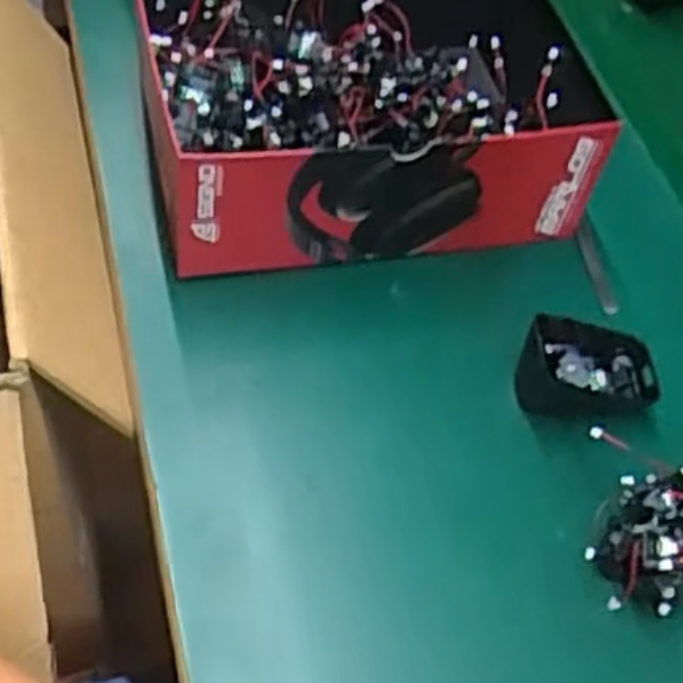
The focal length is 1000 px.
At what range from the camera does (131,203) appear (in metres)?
0.610

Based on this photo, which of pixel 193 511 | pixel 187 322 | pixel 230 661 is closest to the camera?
pixel 230 661

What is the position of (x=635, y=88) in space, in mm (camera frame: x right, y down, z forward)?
(199, -172, 711)

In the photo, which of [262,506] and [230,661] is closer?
[230,661]

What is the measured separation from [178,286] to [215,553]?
6.37 inches

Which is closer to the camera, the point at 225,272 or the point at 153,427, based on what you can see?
the point at 153,427

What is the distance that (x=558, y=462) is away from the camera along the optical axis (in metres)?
0.518

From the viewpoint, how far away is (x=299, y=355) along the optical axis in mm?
565

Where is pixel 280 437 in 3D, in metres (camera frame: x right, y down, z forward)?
(-0.033, 0.052, 0.538)

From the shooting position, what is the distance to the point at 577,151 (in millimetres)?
544

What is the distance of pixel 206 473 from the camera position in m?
0.514

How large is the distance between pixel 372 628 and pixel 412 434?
0.111 m

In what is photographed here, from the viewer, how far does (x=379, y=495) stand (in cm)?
52.1

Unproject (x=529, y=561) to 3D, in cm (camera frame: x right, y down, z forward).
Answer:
(9.1, 10.7, 49.3)

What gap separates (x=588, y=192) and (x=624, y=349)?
0.095m

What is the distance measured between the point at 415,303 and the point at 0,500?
0.255 meters

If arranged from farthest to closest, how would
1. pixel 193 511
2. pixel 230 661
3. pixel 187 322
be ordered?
pixel 187 322 → pixel 193 511 → pixel 230 661

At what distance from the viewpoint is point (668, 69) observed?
2.349ft

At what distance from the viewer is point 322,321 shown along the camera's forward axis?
0.575 meters

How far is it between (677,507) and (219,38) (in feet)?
1.178

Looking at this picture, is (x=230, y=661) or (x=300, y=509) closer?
(x=230, y=661)

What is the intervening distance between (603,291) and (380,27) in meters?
0.222

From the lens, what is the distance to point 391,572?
1.626ft
